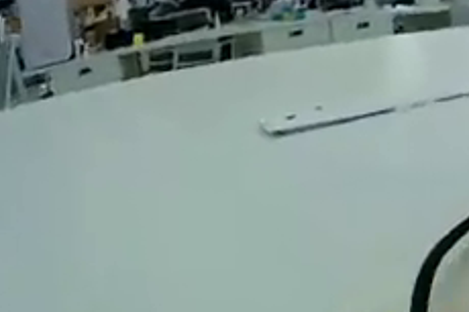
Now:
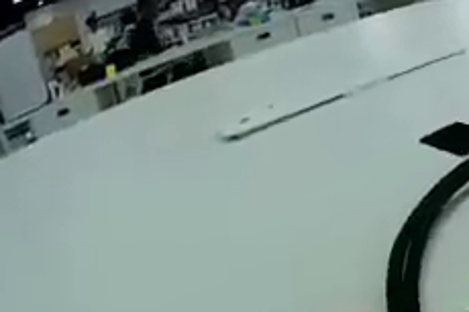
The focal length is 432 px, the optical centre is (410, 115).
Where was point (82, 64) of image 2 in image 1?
[111, 27]
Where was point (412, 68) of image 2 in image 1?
[460, 93]
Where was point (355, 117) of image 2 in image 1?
[406, 133]
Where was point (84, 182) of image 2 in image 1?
[112, 149]
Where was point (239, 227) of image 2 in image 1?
[291, 226]
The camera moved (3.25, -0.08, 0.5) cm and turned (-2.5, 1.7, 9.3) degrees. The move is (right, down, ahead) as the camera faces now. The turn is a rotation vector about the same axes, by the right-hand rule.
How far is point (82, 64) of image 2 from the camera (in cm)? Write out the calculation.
Same point in image 1: (111, 27)
Lens distortion: too large to triangulate
Depth ≈ 203.0 cm
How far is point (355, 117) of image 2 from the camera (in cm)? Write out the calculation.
Same point in image 1: (406, 133)
Lens distortion: small
With the camera's turn undone = (406, 133) rotated by (2.5, -1.7, -9.3) degrees = (395, 116)
Shift in x = 395 - 355 = 40 px
Pixels from centre = 395 - 410 = -15 px
Depth = (focal length * move right - pixels from centre * move ahead) / shift = (432 * 3.25 - (-15) * 0.5) / 40 = (1404 - (-7.5)) / 40 = 1411.5 / 40 = 35.3 cm
